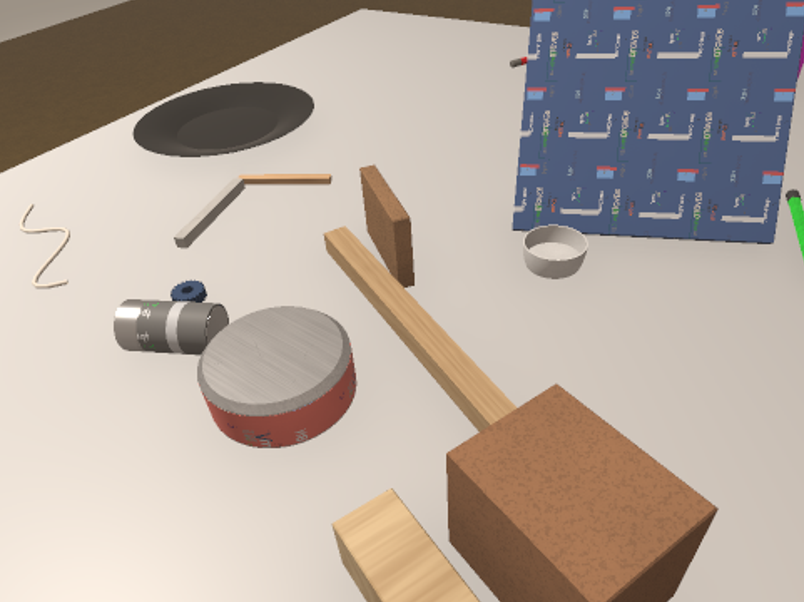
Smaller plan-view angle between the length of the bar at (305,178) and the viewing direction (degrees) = 79°
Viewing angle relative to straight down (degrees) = 51°
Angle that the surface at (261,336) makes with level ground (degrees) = 0°
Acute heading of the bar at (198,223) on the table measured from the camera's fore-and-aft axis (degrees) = 20°
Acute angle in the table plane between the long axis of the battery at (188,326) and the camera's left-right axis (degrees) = 9°
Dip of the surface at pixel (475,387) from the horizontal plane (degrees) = 0°
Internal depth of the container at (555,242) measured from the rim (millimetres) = 13 millimetres
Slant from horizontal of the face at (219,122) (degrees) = 0°
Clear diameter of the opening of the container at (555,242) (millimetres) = 41 millimetres
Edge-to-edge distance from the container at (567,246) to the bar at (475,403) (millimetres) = 89 millimetres
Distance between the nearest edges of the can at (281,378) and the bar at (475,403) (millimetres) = 37 millimetres
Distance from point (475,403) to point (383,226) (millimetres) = 155 millimetres
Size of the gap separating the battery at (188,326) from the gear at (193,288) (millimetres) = 21 millimetres
